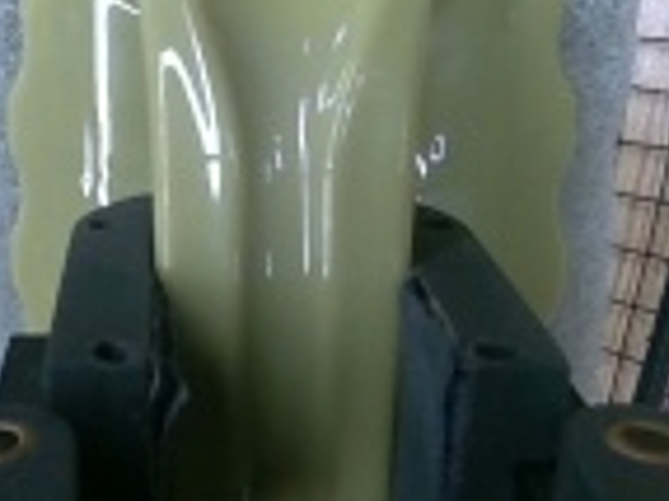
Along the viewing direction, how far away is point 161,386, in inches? 3.1 inches
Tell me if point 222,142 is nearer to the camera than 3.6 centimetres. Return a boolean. False
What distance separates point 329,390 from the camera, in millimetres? 88 millimetres
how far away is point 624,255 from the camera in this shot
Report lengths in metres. 0.263 metres
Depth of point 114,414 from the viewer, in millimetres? 74 millimetres
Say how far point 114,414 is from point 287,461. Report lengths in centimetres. 2.0 centimetres
